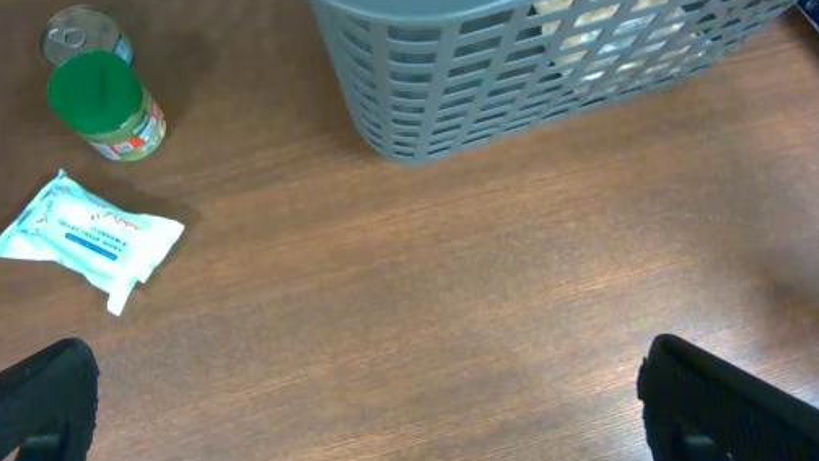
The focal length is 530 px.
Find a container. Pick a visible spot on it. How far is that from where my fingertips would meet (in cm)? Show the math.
Where the fingertips would meet: pixel (382, 366), depth ≈ 9.5 cm
Container: pixel (101, 100), depth ≈ 41.4 cm
Forward = object depth - fingertip depth = 41.4 - 9.5 = 31.9 cm
Right of the fingertips ≈ -22.4 cm
Down from the fingertips ≈ -9.6 cm
Total distance = sqrt(forward^2 + right^2 + down^2) = sqrt(31.9^2 + (-22.4)^2 + (-9.6)^2) = 40.1 cm
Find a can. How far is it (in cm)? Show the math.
Pixel: (83, 31)
Opposite edges: (42, 36), (124, 34)
Apparent span = sqrt((124 - 42)^2 + (36 - 34)^2) = 82 px
Physical span ≈ 7.4 cm
Distance from the camera = focal length * physical span / apparent span = 530 * 7.4 / 82 = 47.8 cm
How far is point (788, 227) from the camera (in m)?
0.467
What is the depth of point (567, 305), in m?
0.439
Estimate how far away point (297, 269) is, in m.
0.448
